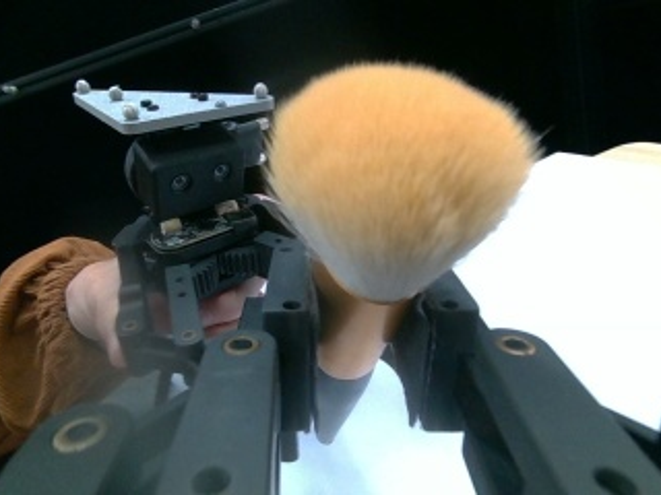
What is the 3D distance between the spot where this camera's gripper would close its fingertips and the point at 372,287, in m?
0.038

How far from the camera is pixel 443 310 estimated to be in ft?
0.255

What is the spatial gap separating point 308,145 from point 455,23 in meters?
1.331

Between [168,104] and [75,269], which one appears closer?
[168,104]

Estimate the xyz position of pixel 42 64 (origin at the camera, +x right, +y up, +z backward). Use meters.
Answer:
(-0.591, 0.375, -0.886)

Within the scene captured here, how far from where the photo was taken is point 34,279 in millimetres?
260

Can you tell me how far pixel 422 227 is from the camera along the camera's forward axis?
6.4 cm

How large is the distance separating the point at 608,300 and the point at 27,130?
106.0cm

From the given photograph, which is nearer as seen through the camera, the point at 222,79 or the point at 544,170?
the point at 544,170

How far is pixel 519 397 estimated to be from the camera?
6.1 cm

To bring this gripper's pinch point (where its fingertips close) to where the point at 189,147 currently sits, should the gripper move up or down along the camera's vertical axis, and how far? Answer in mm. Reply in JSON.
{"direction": "up", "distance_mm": 51}

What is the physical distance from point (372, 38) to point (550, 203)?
2.808ft

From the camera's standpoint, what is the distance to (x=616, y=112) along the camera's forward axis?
121.1 centimetres

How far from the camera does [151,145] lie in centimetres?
18.6

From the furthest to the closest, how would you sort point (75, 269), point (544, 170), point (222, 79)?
point (222, 79) → point (544, 170) → point (75, 269)

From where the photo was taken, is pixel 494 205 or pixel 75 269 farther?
pixel 75 269

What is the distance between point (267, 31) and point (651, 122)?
98.5cm

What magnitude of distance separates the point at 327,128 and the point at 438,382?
48mm

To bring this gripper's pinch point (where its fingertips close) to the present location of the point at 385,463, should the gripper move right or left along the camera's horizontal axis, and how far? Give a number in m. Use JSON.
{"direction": "right", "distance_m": 0.026}

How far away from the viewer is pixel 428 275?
72 millimetres

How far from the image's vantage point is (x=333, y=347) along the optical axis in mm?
99

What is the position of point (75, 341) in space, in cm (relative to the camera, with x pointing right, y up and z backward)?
(-15.2, -5.6, -26.0)

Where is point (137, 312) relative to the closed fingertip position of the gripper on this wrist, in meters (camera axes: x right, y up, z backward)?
(-0.072, -0.015, -0.042)

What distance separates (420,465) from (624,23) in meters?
1.272

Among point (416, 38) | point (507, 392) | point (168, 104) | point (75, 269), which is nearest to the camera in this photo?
point (507, 392)

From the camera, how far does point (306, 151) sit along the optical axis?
6.5 centimetres

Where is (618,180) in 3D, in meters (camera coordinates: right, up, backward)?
(0.281, 0.066, -0.448)
